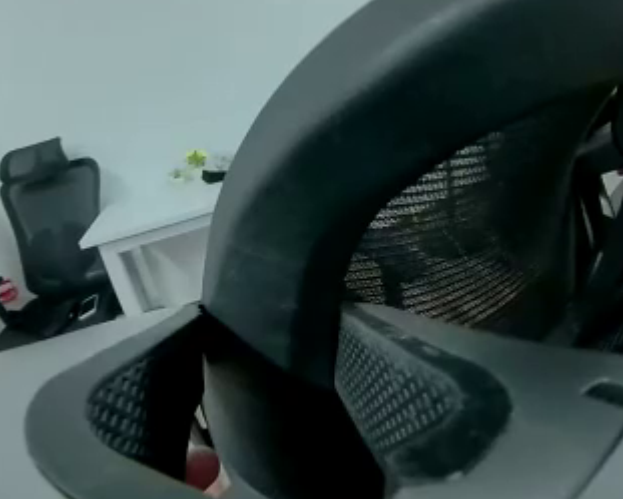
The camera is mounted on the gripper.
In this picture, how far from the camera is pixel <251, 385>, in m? It's 0.112 m away.
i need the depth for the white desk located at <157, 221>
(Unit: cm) Approximately 95.1 cm.
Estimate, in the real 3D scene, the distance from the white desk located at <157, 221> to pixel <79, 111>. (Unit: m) That's roughly 0.832 m.
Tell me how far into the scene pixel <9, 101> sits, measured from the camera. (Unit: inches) Depth: 36.9 in.
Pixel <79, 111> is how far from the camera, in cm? Maybe 111.9 cm.
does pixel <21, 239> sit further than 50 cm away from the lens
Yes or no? Yes.
